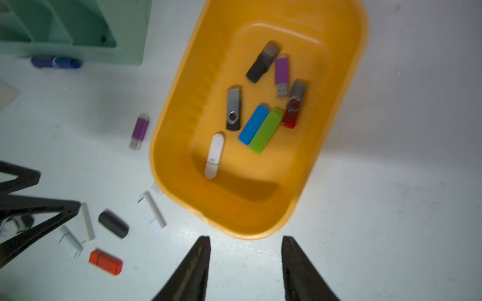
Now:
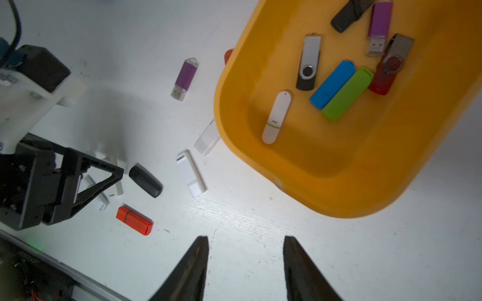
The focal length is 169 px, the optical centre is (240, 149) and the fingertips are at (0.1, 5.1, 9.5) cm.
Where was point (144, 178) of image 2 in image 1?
[111, 222]
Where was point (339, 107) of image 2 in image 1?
[260, 142]
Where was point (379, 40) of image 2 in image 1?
[283, 86]
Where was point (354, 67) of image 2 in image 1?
[268, 109]
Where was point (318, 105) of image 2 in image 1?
[245, 142]
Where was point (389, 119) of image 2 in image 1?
[300, 146]
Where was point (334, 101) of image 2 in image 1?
[256, 137]
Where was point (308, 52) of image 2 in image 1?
[231, 101]
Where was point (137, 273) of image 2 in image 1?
out of view
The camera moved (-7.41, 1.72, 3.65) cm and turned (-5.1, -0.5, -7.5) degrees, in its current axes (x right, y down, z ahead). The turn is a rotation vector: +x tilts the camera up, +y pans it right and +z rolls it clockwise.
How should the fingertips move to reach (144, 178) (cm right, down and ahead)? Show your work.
Match in image 1: (111, 222)
Lens distortion: small
With the camera's turn undone = (111, 222) rotated by (5.1, 0.5, 7.5) degrees = (110, 188)
Parallax in x = 110 - 144 = -34 px
Pixels from centre = 110 - 240 = -130 px
Depth = (focal length * move right - pixels from centre * move ahead) / parallax = (169 * (-7.41) - (-130) * 3.65) / (-34) = (-1252.29 - (-474.5)) / (-34) = -777.79 / (-34) = 22.9 cm
Right of the camera ~ -13.1 cm
Down from the camera ~ 3.6 cm
From the fingertips = (right, down, depth) - fingertips = (-13.1, 3.6, 22.9) - (0.1, 5.1, 9.5) = (-13.2, -1.5, 13.4) cm
Between the fingers? no
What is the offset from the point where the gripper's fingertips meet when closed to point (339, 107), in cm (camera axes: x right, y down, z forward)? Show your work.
Match in image 1: (260, 142)
Lens distortion: small
With the camera's turn undone = (260, 142) rotated by (5.1, 0.5, 7.5) degrees = (263, 130)
Parallax in x = 263 - 339 = -76 px
Pixels from centre = 263 - 240 = 23 px
Depth = (focal length * move right - pixels from centre * move ahead) / parallax = (169 * (-7.41) - 23 * 3.65) / (-76) = (-1252.29 - 83.95) / (-76) = -1336.24 / (-76) = 17.6 cm
Right of the camera ~ 10.4 cm
Down from the camera ~ -4.1 cm
From the fingertips = (right, down, depth) - fingertips = (10.4, -4.1, 17.6) - (0.1, 5.1, 9.5) = (10.3, -9.2, 8.1) cm
Between the fingers? no
